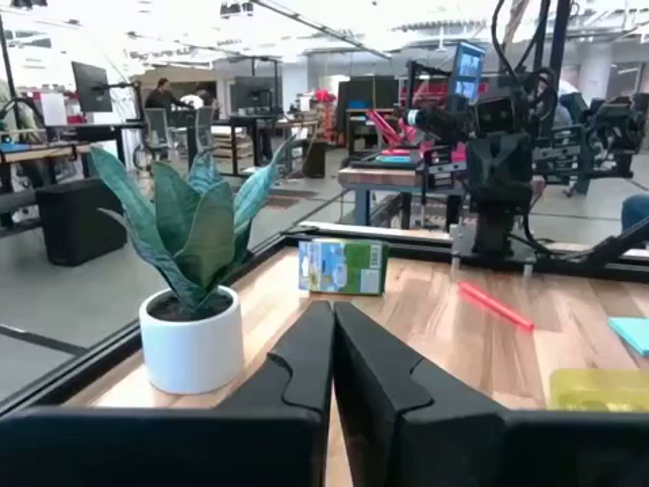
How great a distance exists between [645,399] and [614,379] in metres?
0.034

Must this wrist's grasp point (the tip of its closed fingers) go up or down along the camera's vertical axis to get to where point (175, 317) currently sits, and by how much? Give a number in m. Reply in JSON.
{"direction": "down", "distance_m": 0.050}

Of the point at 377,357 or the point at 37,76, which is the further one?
the point at 37,76

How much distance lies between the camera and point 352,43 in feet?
16.879

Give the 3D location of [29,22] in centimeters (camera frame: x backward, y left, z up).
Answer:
(-448.4, 316.4, 236.9)

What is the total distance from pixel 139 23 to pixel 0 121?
2.425m

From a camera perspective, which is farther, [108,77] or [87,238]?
[108,77]

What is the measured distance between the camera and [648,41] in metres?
4.685

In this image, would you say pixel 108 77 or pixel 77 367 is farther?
pixel 108 77

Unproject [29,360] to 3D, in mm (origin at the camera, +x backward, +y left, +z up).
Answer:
(-1988, 1410, -559)

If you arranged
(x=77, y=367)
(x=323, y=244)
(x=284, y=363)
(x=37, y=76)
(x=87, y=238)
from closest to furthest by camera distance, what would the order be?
(x=284, y=363) < (x=77, y=367) < (x=323, y=244) < (x=87, y=238) < (x=37, y=76)

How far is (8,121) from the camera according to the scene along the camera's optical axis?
334.4 centimetres

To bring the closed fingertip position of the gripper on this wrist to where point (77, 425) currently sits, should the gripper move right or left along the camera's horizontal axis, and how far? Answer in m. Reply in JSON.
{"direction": "left", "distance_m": 0.023}

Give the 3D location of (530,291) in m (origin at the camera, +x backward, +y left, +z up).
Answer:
(-0.631, -0.289, -0.068)

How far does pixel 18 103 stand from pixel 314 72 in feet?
10.435

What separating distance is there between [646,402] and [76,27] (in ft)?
19.227

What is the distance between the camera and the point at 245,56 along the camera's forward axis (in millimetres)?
5238

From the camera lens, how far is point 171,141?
4957 mm

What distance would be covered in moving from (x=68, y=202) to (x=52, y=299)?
87.8 cm

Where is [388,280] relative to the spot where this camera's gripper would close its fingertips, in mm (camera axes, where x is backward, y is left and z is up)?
(-563, -93, -37)

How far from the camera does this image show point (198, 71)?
5.195 m

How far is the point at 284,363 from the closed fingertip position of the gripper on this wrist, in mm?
40

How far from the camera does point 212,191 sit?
315mm

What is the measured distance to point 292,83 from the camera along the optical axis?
210.46 inches

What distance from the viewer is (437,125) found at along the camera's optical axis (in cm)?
157.3

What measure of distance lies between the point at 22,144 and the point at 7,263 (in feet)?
3.169

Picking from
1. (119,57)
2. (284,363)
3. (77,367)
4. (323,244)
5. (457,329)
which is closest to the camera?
(284,363)
